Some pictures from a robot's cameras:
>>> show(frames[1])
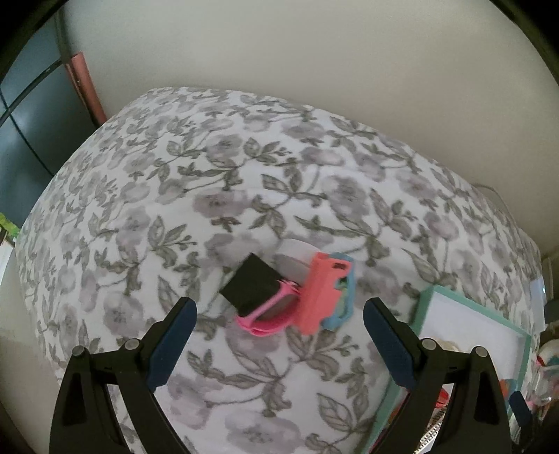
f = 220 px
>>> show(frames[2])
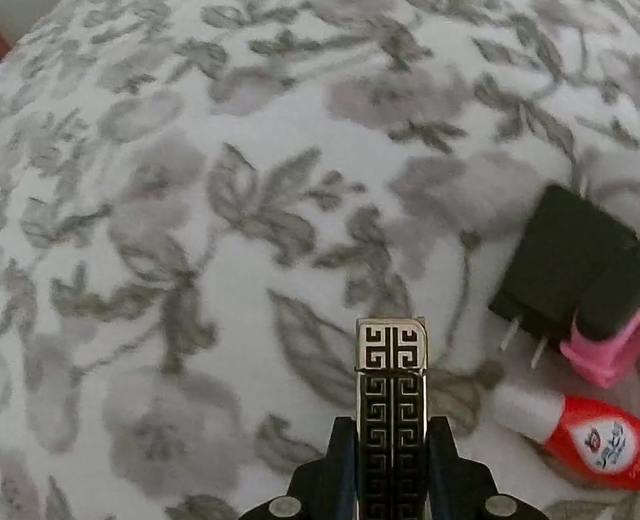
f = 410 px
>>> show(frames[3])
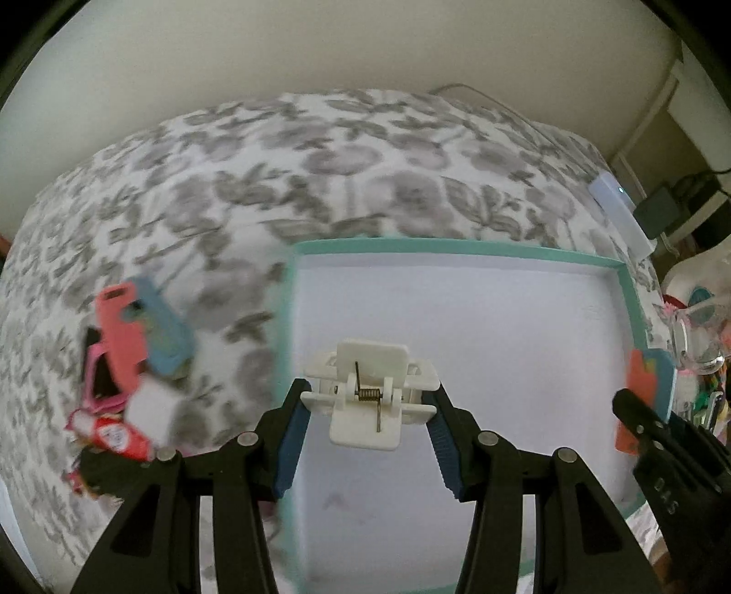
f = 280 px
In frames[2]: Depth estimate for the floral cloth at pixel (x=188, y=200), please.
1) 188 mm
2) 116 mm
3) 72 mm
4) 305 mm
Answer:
1) 188 mm
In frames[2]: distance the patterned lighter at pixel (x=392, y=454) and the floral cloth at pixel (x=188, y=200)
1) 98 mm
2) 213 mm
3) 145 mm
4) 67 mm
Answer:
3) 145 mm
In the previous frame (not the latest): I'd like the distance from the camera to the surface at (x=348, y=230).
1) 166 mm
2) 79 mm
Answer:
1) 166 mm
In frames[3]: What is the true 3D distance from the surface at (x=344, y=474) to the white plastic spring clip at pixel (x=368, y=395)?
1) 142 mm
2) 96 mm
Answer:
2) 96 mm
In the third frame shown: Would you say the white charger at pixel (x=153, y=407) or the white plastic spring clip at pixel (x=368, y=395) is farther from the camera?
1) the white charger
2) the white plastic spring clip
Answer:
1) the white charger
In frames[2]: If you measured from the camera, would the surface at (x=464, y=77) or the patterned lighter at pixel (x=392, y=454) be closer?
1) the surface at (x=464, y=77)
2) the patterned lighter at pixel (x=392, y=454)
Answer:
2) the patterned lighter at pixel (x=392, y=454)
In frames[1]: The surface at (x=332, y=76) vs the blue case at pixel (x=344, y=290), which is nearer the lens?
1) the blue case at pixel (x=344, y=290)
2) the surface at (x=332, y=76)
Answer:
1) the blue case at pixel (x=344, y=290)
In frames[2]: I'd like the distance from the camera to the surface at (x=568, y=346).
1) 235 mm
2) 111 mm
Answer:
2) 111 mm
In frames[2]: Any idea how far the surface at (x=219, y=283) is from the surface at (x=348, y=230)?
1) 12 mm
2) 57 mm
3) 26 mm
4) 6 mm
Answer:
2) 57 mm
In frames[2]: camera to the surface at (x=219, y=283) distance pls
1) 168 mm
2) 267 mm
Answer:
1) 168 mm
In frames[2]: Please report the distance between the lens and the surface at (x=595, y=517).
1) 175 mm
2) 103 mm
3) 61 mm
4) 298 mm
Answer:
2) 103 mm
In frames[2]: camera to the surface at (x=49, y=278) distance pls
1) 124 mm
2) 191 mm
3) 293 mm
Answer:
2) 191 mm
